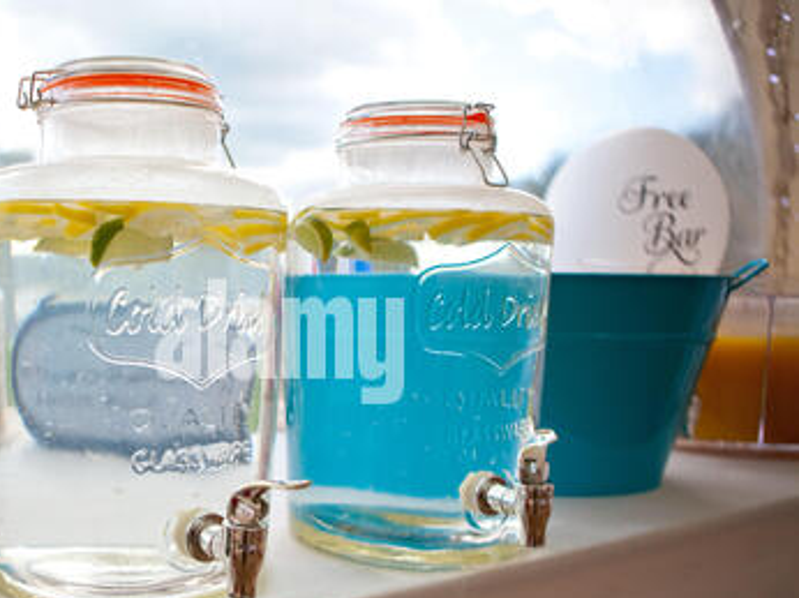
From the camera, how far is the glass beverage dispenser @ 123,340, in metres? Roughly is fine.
approx. 0.82 m
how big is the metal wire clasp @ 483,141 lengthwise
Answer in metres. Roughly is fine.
approx. 0.06 m
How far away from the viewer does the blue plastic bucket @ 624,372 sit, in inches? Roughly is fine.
approx. 46 in
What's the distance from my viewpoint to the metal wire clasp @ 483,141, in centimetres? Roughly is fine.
approx. 93 cm
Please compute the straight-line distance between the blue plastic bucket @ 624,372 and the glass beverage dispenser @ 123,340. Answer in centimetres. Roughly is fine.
approx. 54 cm
